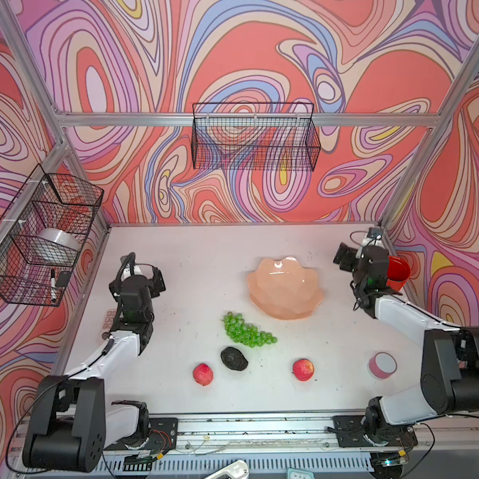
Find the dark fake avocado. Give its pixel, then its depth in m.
(231, 356), 0.828 m
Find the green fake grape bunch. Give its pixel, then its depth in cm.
(236, 328), 87.8 cm
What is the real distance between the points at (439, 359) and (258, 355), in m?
0.516
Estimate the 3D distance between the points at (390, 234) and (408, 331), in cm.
80.6
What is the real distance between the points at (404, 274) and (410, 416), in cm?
46.2
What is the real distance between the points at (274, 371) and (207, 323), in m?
0.254
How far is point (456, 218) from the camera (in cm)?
87.7
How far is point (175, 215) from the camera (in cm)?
124.1
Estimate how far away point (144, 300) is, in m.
0.682
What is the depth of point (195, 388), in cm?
81.3
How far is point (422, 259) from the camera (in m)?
1.037
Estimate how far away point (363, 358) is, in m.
0.883
